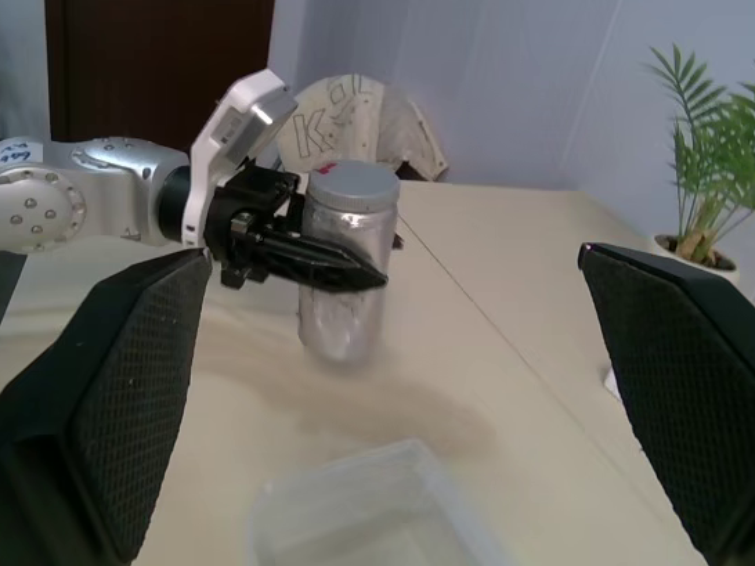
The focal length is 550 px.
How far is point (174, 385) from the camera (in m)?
0.08
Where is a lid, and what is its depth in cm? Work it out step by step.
Position in the image: (346, 186)
Edges: (309, 186), (398, 186)
Size in the image = 398 - 309 = 89 px
True size ~ 5.4 cm
Depth = focal length * true size / size in the image = 550 * 5.4 / 89 = 33.4 cm
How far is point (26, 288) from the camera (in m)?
0.40
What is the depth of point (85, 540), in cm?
6.1
